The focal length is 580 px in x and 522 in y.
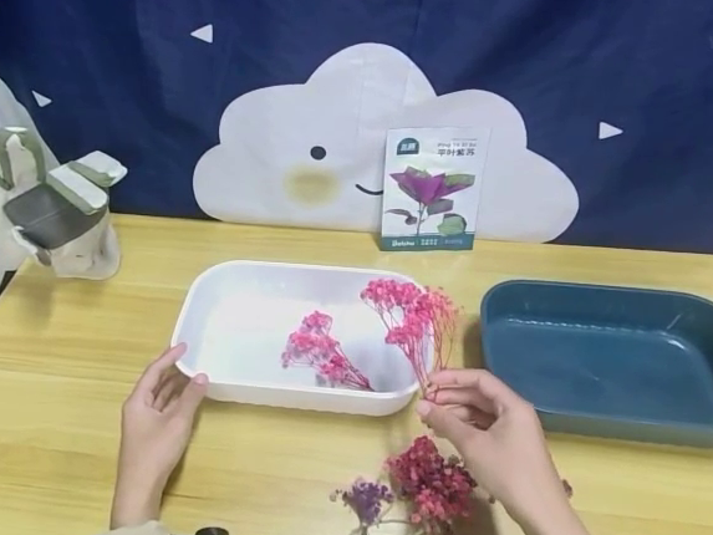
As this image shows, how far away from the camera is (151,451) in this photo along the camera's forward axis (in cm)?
45.1

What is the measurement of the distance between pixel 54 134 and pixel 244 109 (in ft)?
0.805

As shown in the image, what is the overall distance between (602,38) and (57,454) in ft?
2.198

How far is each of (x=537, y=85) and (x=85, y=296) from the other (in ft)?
1.827

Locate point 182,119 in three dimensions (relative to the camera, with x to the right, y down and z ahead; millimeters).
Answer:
(-201, -190, 651)

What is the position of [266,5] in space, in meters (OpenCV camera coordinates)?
(-0.089, -0.290, 0.562)

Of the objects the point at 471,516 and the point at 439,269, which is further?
the point at 439,269

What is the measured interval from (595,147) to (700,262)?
21.9cm

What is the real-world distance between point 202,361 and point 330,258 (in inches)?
8.50

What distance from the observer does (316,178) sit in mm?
692

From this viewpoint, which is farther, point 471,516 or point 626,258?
point 626,258

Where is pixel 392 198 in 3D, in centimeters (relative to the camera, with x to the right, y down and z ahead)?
(4.2, -9.1, 69.3)

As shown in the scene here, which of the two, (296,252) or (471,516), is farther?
(296,252)

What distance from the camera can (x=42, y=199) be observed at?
1.870ft

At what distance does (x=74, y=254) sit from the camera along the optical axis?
0.616 metres

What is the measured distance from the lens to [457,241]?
0.730 meters

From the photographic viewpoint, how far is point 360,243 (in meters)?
0.737

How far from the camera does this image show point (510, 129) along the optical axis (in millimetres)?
650

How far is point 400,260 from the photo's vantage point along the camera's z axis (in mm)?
720

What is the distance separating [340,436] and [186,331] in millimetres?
187

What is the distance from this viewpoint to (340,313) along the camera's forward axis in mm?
644
